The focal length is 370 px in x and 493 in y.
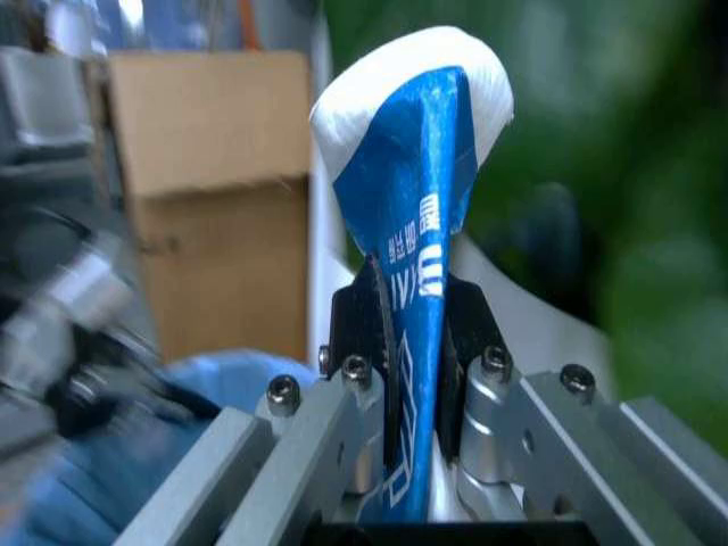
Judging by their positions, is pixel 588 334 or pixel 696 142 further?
pixel 588 334

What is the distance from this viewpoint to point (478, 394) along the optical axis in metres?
0.086

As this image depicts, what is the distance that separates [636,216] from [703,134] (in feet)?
0.137

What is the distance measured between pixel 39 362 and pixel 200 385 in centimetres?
11.5

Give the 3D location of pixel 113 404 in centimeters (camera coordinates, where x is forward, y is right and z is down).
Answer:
(28.6, -19.5, 7.6)

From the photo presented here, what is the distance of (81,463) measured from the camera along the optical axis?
0.278 m

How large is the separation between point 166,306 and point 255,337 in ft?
0.662

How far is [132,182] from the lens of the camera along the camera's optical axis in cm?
58.2

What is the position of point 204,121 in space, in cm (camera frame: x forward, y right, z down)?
(62.9, -26.9, -20.0)

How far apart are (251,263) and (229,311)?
0.094 meters

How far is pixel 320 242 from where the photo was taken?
66.7 centimetres

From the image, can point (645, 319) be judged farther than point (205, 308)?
No

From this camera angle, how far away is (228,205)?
0.734 meters

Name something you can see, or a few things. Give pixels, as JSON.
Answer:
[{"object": "blue-white packet", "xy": [414, 171]}]

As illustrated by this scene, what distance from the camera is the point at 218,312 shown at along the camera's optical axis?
0.789 metres

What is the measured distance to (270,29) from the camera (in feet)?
2.957

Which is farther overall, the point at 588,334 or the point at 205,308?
the point at 205,308

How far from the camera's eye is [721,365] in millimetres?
191
